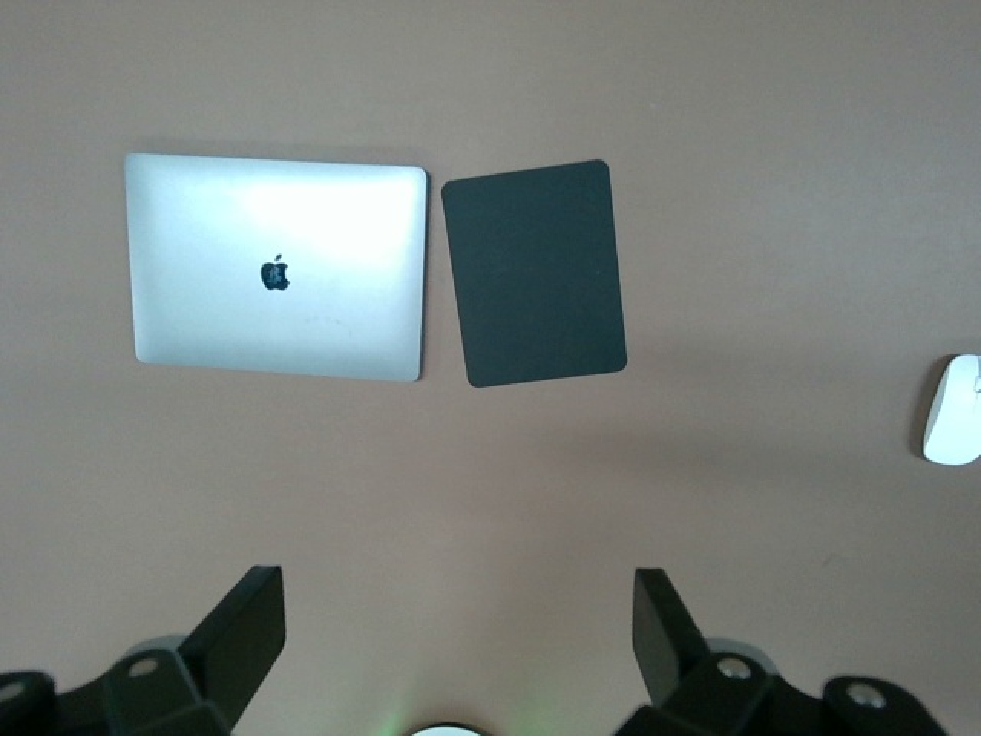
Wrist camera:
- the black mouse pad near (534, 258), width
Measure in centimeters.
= 16.2
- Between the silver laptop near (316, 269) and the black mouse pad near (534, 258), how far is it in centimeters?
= 21.9
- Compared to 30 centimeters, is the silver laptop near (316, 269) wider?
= No.
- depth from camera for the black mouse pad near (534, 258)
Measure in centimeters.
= 59.1
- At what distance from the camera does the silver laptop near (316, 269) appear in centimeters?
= 59.7
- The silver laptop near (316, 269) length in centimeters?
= 30.4
